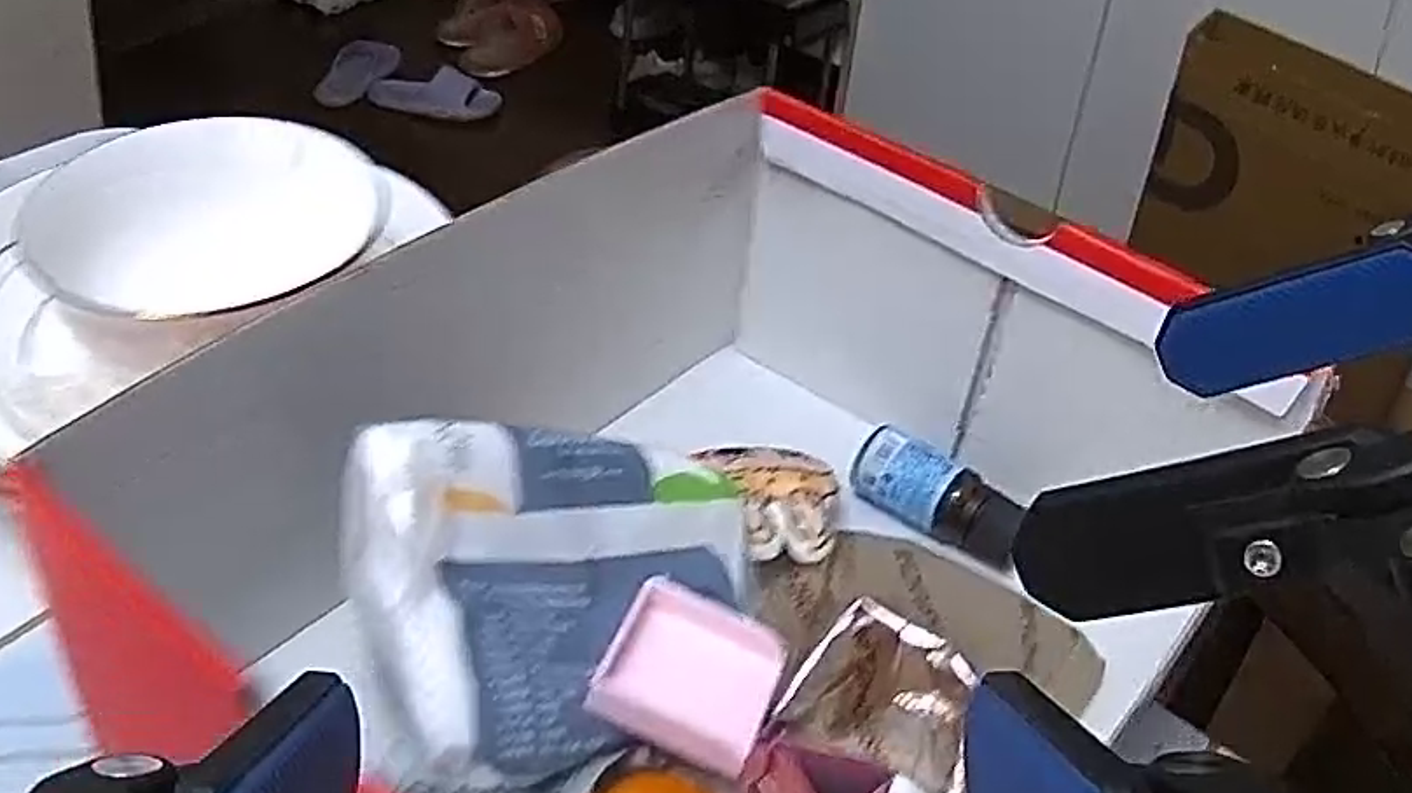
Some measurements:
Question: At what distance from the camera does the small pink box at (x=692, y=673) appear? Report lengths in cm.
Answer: 32.6 cm.

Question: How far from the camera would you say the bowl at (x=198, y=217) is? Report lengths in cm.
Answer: 40.7 cm.

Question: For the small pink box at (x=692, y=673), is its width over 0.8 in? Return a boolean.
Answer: True

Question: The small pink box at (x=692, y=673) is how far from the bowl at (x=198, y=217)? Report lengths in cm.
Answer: 22.0 cm.

